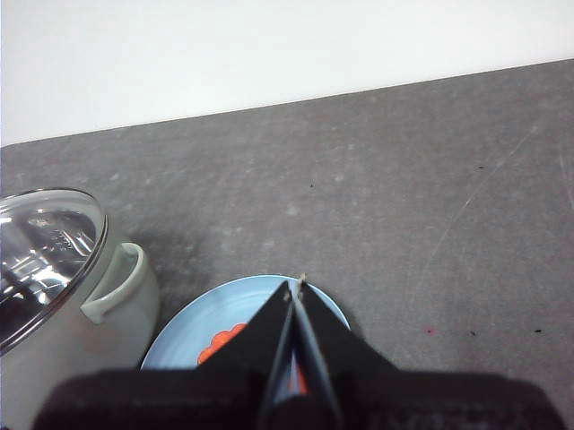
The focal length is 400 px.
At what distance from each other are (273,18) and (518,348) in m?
0.63

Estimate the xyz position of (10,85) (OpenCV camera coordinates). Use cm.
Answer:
(-59.3, -26.8, 84.4)

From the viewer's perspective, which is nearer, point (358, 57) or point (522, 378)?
point (522, 378)

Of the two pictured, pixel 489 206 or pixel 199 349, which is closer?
pixel 199 349

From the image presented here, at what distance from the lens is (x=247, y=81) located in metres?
0.79

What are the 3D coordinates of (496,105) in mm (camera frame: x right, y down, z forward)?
(313, -168, 629)

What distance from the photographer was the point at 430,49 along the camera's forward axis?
0.71 m

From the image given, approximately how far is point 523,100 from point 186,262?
552 mm

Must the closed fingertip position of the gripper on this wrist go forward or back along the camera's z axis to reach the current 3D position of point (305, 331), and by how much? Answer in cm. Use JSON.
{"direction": "back", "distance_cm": 3.7}

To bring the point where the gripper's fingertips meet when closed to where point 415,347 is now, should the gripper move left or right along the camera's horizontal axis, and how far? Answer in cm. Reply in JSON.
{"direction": "right", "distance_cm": 10.9}

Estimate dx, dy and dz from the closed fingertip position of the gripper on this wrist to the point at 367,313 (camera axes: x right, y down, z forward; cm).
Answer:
(7.2, 7.3, 26.5)

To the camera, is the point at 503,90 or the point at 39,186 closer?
the point at 503,90

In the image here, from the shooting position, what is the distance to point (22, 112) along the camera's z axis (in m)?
0.88

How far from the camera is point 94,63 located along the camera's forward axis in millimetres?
796

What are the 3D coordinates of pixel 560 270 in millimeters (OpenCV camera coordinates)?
(255, 55, 388)

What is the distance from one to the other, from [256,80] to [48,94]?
446 mm

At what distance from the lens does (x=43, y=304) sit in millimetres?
462

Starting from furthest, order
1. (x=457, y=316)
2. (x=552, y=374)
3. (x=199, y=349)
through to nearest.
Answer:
(x=199, y=349) > (x=457, y=316) > (x=552, y=374)

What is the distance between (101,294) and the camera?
0.33 meters

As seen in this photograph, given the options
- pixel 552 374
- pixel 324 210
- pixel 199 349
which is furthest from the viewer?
pixel 324 210

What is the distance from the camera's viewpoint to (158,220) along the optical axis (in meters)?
0.59

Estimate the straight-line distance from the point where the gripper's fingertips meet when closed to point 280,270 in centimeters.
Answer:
33.6

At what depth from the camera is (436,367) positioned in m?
0.35

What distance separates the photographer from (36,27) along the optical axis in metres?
0.76

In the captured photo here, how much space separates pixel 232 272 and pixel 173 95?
0.49 m

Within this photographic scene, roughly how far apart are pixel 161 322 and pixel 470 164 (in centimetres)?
43.0

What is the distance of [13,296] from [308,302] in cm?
47.1
